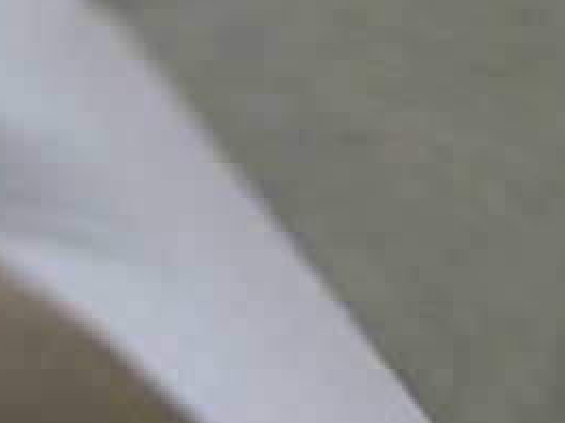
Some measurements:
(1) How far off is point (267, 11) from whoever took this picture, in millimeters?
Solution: 757
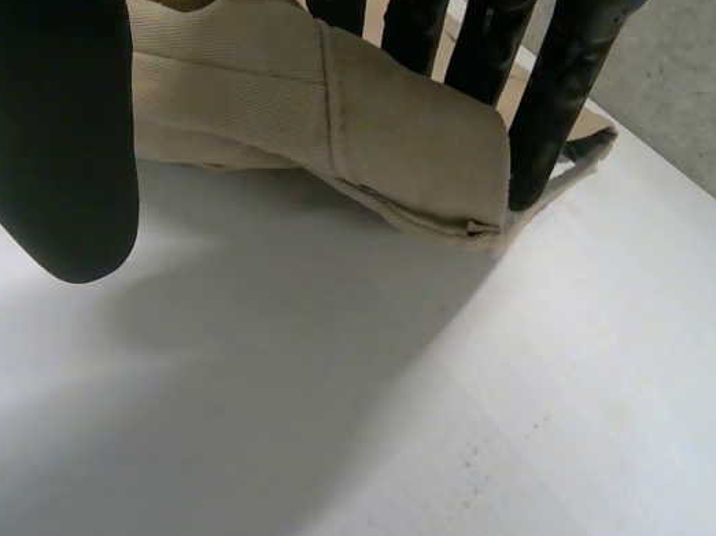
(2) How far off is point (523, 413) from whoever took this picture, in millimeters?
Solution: 190
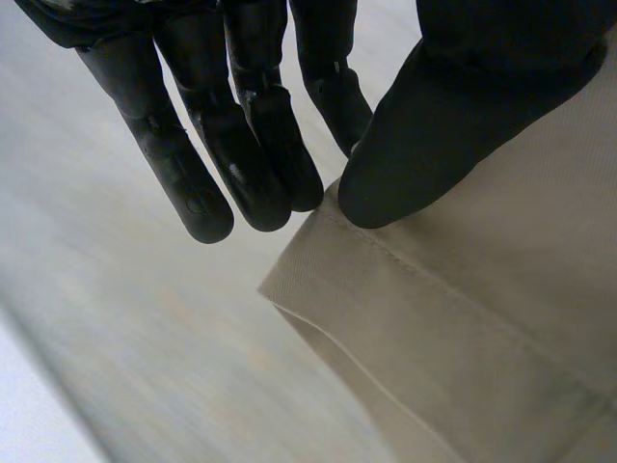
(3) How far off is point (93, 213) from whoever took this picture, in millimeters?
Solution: 650
